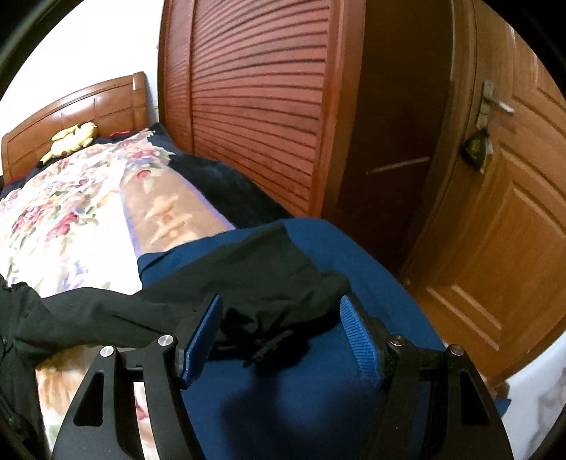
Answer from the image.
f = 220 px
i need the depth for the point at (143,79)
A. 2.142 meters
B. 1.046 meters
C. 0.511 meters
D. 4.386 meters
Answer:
B
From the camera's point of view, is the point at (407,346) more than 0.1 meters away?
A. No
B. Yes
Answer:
A
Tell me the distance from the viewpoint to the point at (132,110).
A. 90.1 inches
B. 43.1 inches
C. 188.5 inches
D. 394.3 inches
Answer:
B
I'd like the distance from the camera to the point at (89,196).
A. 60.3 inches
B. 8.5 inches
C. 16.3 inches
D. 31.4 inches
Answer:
C
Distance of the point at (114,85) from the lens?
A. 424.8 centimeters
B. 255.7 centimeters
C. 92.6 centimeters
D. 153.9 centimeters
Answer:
C
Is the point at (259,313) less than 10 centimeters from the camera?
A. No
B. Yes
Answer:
A
